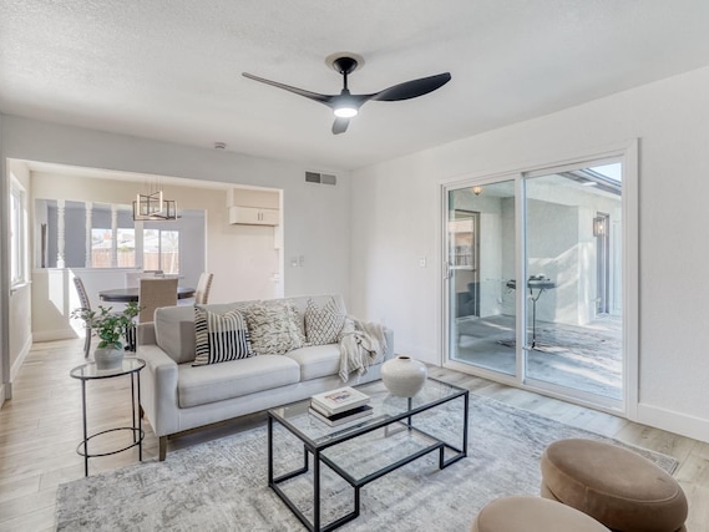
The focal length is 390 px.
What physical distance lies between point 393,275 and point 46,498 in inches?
153

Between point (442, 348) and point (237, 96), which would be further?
point (442, 348)

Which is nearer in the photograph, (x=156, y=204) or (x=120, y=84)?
(x=120, y=84)

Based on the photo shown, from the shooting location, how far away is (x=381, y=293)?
17.3 ft

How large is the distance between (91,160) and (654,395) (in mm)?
5373

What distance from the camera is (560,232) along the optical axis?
3.60m

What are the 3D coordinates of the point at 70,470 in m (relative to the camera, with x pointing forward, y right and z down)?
(2.32, -1.71, 1.23)

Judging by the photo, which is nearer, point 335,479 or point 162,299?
point 335,479

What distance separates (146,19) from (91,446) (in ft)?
8.83

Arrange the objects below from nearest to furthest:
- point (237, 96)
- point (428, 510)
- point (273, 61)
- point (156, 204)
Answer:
point (428, 510), point (273, 61), point (237, 96), point (156, 204)

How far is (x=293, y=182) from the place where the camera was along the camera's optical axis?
5249 millimetres

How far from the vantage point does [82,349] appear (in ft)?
17.3

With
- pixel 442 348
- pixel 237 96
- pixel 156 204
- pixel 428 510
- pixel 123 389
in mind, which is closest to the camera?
pixel 428 510

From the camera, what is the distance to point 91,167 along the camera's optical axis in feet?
12.6

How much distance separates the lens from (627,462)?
1.59 metres

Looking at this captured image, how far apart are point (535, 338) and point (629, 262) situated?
1.14 metres

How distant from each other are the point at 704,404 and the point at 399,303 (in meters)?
3.03

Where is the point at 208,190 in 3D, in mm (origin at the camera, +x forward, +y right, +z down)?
(6926, -2621, -1367)

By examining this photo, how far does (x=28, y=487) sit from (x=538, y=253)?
417 cm

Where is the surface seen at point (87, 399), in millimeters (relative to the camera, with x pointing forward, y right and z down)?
(3469, -2403, 1202)

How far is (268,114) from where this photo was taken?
3.45m

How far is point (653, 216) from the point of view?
2.90m

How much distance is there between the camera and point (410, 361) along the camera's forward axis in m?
2.40
